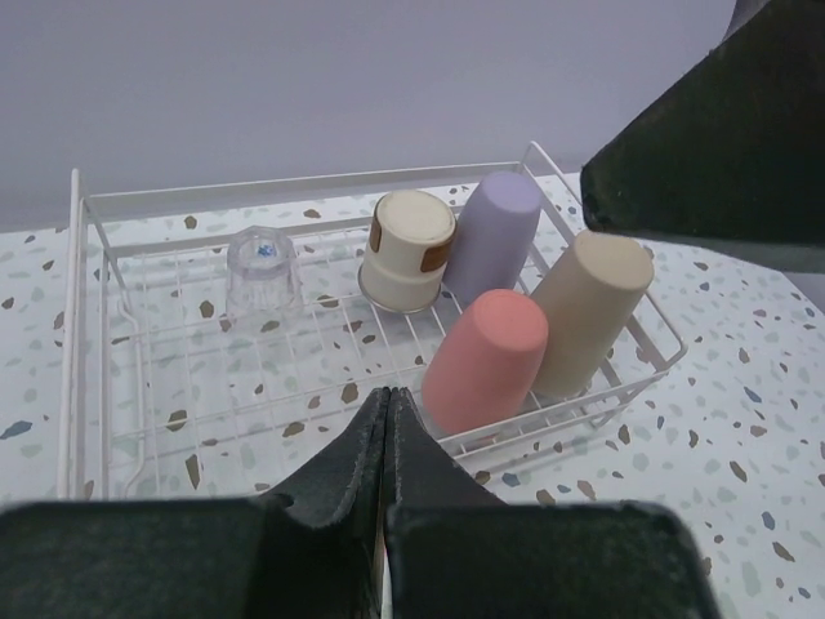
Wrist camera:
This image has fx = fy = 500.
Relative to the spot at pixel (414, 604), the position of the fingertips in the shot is higher.
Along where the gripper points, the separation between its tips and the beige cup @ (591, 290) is 16cm.
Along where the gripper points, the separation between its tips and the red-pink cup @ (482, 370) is 11cm.
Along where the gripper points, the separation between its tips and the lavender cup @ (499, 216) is 25cm.
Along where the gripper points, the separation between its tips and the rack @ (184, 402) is 14cm.
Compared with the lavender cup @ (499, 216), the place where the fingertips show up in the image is lower.
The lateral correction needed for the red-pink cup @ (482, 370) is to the right.
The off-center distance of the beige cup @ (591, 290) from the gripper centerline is 13cm right.
